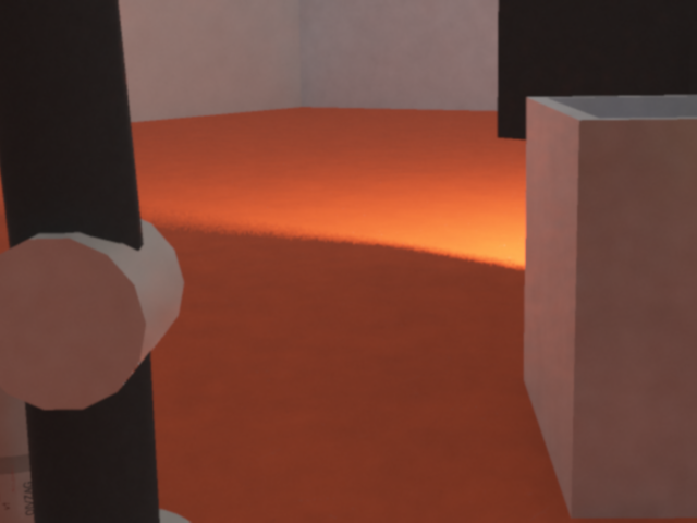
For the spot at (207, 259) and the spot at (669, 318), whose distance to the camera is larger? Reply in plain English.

Farther: the spot at (207, 259)

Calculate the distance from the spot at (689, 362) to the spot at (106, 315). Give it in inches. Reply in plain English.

Straight line: 12.4 inches.

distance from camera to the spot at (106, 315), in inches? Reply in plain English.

Maybe 17.8 inches.

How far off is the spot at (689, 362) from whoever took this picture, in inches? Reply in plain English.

Its depth is about 23.2 inches.

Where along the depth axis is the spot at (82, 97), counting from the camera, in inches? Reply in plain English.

It's roughly 17.8 inches from the lens.

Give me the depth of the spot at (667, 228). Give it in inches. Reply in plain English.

It's 22.7 inches away.

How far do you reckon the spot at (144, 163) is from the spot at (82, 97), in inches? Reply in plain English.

84.3 inches or so.

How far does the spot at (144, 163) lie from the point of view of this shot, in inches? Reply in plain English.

It's about 100.7 inches away.

